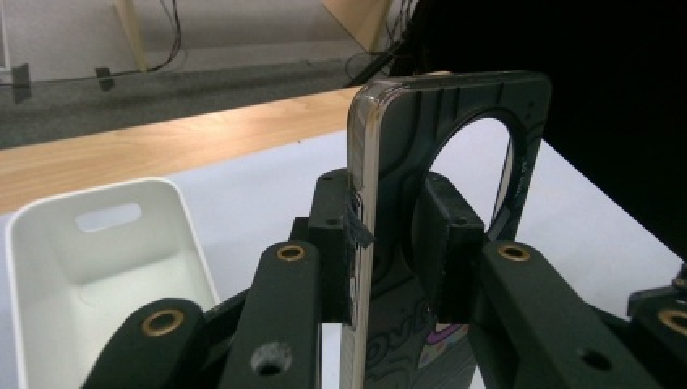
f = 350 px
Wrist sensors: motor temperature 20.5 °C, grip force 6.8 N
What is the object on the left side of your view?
It is a white plastic bin with a handle hole in its side.
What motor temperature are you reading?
20.5 °C
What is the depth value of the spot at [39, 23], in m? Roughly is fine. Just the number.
1.49
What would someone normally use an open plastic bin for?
It is normally used for storing or carrying small items.
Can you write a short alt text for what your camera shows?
A black robot gripper holds a dark, flat object with a large round opening above a white-covered table.
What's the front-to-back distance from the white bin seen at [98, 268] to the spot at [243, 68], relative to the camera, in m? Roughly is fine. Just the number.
1.33
